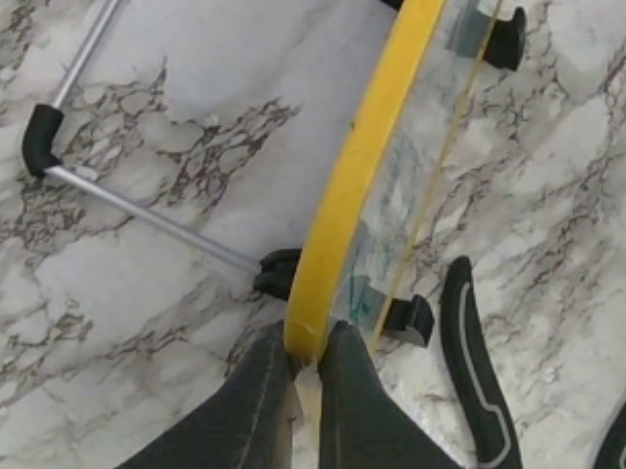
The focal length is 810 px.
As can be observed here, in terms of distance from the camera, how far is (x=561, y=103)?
1.271ft

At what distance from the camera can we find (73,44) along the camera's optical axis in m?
0.32

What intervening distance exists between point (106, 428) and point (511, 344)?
174 mm

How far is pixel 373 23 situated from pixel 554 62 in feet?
0.32

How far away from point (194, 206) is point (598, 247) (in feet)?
0.63

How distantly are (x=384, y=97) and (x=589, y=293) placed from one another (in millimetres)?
286

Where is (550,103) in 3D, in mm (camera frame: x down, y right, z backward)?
(-63, 115, -385)

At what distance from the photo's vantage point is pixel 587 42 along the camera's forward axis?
0.40 metres

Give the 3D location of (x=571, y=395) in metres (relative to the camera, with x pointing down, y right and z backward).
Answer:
(0.072, 0.116, -0.356)

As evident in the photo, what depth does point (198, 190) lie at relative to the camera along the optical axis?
0.32 metres

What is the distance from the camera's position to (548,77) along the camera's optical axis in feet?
1.27

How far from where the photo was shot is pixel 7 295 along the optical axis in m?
0.29

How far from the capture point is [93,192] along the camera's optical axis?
0.31 meters

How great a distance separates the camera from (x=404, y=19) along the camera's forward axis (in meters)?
0.12

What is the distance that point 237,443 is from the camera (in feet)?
0.30

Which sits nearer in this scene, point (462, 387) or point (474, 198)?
point (462, 387)

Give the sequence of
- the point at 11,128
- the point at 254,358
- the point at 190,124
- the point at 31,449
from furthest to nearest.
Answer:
the point at 190,124 > the point at 11,128 > the point at 31,449 > the point at 254,358

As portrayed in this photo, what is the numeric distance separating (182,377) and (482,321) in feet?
0.43

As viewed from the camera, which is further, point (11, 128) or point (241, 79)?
point (241, 79)

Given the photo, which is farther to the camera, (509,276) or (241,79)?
(509,276)

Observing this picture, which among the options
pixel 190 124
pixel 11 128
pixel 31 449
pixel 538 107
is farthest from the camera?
pixel 538 107

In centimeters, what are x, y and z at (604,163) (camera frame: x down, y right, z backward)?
(-3.5, 14.3, -38.8)

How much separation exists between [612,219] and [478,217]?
0.243 feet
